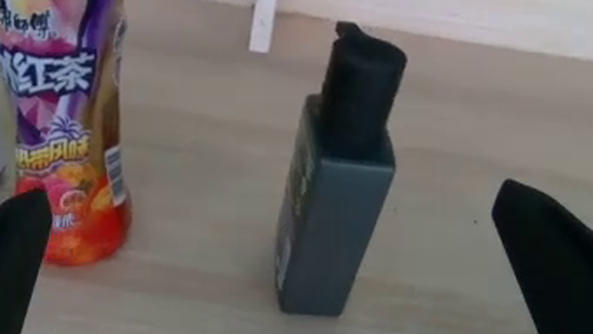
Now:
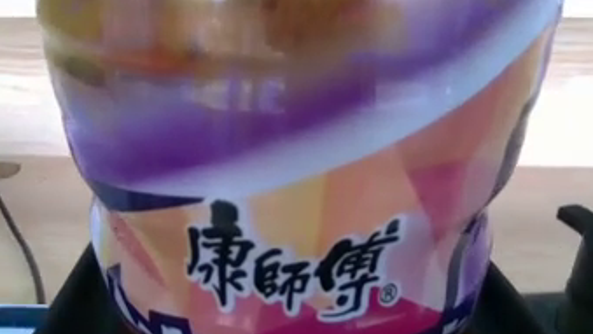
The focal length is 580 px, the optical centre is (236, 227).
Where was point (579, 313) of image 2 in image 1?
[325, 102]
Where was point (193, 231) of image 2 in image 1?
moved
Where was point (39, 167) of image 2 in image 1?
out of view
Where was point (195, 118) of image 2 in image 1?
moved
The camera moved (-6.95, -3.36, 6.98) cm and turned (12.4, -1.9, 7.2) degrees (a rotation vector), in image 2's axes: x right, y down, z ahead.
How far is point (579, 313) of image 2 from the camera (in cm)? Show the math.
Same point in image 1: (325, 102)
Lens distortion: small
Without the rotation = (325, 102) rotated by (-12.4, 1.9, -7.2) degrees = (334, 218)
Parallax in x = 334 - 579 = -245 px
Pixels from centre = 334 - 236 = 98 px
Depth = (focal length × move right - pixels from centre × move ahead) / parallax = (580 × (-6.95) - 98 × 6.98) / (-245) = (-4031 - 684.04) / (-245) = -4715.04 / (-245) = 19.2 cm
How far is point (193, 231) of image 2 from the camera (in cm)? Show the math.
Same point in image 1: it moved, so can't triangulate
Depth by eye ≈ 6.8 cm
